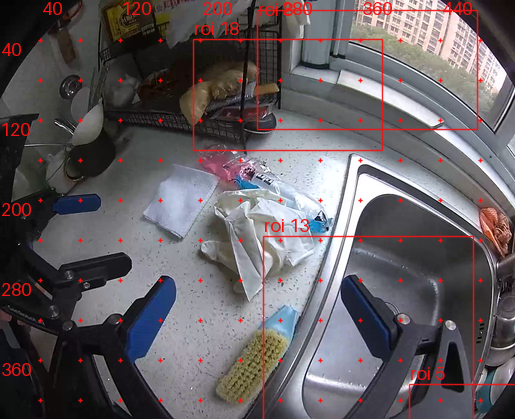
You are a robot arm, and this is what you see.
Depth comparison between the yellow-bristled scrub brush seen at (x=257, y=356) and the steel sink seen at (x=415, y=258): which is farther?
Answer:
The steel sink.
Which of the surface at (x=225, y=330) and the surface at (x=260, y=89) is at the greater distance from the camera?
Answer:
The surface at (x=260, y=89).
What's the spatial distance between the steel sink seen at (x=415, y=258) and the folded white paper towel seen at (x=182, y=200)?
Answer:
About 0.466 m.
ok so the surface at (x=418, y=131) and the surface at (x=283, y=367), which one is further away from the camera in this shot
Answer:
The surface at (x=418, y=131).
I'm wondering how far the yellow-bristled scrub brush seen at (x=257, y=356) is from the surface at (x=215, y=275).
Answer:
About 0.095 m.
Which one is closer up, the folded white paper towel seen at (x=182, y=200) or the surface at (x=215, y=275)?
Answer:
The surface at (x=215, y=275).
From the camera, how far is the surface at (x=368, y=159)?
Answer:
About 0.262 m.
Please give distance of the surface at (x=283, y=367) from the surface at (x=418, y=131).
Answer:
About 0.391 m.
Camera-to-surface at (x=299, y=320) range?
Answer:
About 0.175 m.
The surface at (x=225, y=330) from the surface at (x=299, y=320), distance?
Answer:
About 0.074 m.
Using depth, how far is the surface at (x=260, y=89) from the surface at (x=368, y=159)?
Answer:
About 0.199 m.
